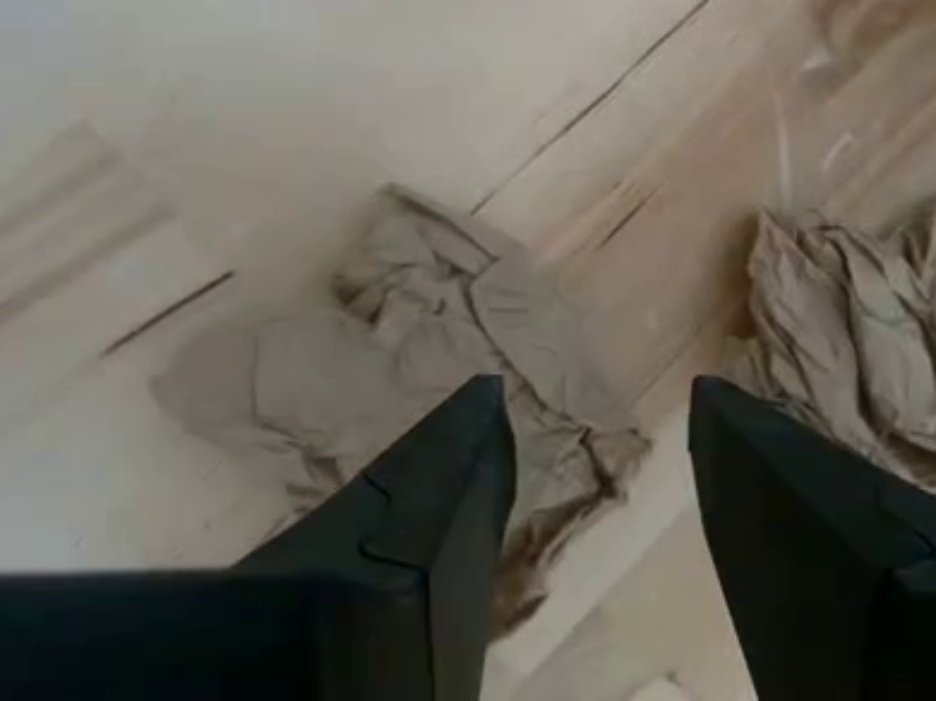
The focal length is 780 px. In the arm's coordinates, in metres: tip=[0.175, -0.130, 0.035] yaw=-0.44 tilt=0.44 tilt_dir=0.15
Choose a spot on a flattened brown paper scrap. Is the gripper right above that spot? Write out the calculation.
Flattened brown paper scrap: at (409, 339)
Going straight down, the gripper lands at: (514, 360)
Offset right in the image ≈ -0.020 m
Offset up in the image ≈ 0.005 m
Image right, in the arm's axes = (cos(yaw), sin(yaw)) = (cos(-0.44), sin(-0.44)) = (0.905, -0.426)
Image up, in the arm's axes = (-sin(yaw), cos(yaw)) = (0.426, 0.905)
Move = offset right × image right + offset up × image up = -0.020 × (0.905, -0.426) + 0.005 × (0.426, 0.905) = (-0.016, 0.013) m
New position = tip + move = (0.175, -0.130) + (-0.016, 0.013) = (0.159, -0.117) m
Distance to move = √((-0.016)² + 0.013²) = 0.021 m
Lined up (within 0.02 m)? 0.021 ≥ 0.02, so no
